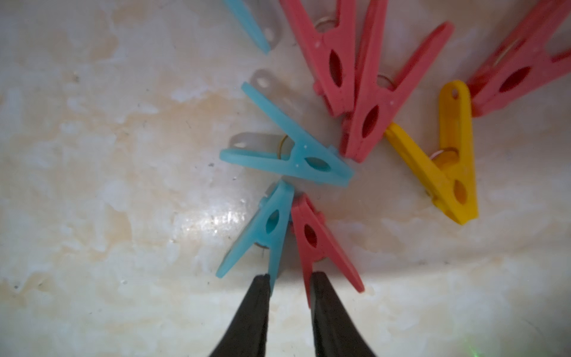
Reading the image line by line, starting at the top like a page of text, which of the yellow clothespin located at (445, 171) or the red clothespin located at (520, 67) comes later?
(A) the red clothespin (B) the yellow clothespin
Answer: (B)
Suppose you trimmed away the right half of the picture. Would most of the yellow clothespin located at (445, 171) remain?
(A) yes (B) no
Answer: (B)
